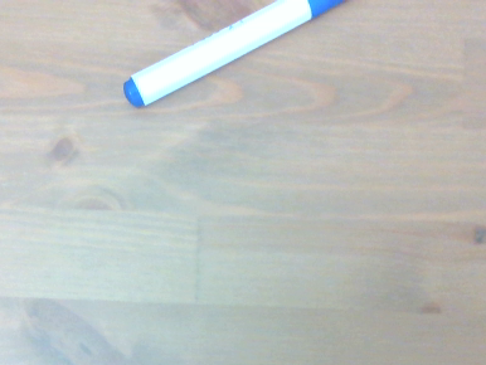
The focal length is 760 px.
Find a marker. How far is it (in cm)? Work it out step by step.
Pixel: (224, 50)
Edges: (223, 28), (238, 57)
Size in the image = √((238 - 223)² + (57 - 28)²) = 33 px
True size ≈ 1.6 cm
Distance = focal length · true size / size in the image = 760 · 1.6 / 33 = 36.8 cm
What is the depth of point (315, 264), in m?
0.390
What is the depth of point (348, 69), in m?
0.395
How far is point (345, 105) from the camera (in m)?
0.394
